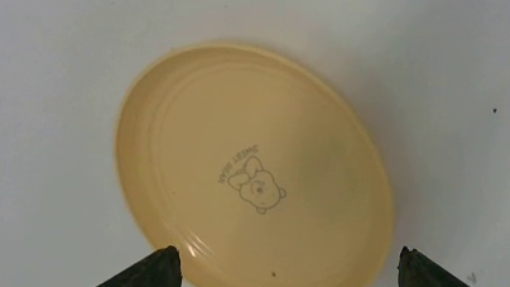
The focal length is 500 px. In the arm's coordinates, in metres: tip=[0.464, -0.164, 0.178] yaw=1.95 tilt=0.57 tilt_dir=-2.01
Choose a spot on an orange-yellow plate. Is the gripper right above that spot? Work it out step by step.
Orange-yellow plate: at (250, 168)
Going straight down, the gripper lands at: (411, 113)
Offset right in the picture ≈ -0.106 m
Offset up in the picture ≈ -0.050 m
Picture right, in the arm's axes = (cos(yaw), sin(yaw)) = (cos(1.95), sin(1.95)) = (-0.370, 0.929)
Picture up, in the arm's axes = (-sin(yaw), cos(yaw)) = (-0.929, -0.370)
Move = offset right · picture right + offset up · picture up = -0.106 · (-0.370, 0.929) + (-0.050) · (-0.929, -0.370) = (0.086, -0.080) m
New position = tip + move = (0.464, -0.164) + (0.086, -0.080) = (0.550, -0.244) m
Distance to move = √(0.086² + (-0.080)²) = 0.117 m
Lined up (within 0.02 m)? 0.117 ≥ 0.02, so no
